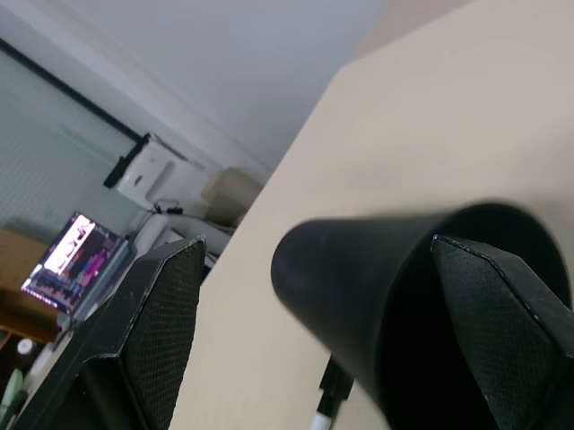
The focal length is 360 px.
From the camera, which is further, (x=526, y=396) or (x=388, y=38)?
(x=388, y=38)

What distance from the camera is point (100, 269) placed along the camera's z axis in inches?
48.96

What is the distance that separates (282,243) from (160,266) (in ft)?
0.415

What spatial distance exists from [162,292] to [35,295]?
1.402 meters

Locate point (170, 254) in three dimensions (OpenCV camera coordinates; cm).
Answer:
(-2.6, 0.8, 7.9)

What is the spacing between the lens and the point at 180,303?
0.081 m

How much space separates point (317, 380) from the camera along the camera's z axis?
0.194 metres

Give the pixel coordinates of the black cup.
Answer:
(394,296)

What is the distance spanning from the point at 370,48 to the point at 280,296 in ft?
1.219

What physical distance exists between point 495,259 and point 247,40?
861 mm

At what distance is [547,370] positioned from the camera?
0.192 ft

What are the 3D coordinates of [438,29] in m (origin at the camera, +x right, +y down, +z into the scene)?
(0.141, -0.177, 0.327)

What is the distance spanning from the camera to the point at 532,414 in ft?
0.203

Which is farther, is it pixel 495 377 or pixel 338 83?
pixel 338 83

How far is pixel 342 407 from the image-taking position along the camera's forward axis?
0.174 meters

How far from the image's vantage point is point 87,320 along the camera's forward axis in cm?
6.3

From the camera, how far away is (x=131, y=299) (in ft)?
0.212

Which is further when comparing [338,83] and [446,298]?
[338,83]
